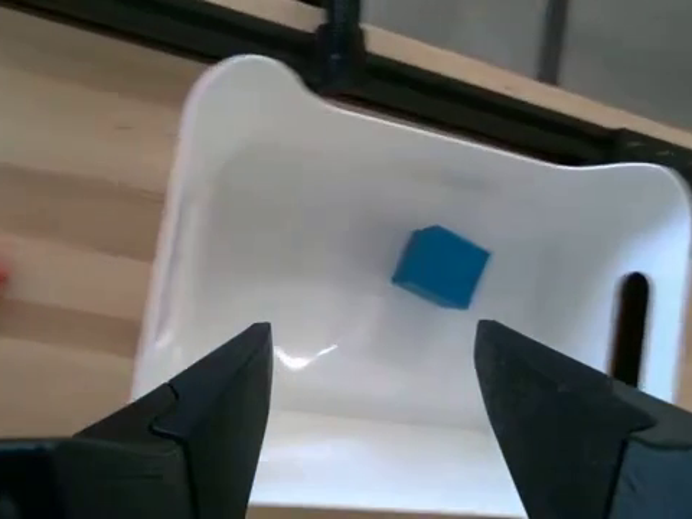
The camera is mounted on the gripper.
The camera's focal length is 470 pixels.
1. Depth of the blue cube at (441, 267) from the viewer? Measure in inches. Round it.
9 inches
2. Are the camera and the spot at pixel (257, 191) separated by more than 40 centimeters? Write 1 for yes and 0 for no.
0
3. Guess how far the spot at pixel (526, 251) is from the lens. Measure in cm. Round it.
26 centimeters
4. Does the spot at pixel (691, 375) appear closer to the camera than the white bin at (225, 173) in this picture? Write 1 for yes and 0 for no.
0
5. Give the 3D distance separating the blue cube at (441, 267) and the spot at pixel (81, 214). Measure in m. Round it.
0.17 meters
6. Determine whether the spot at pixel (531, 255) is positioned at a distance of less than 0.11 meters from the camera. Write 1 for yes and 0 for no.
0
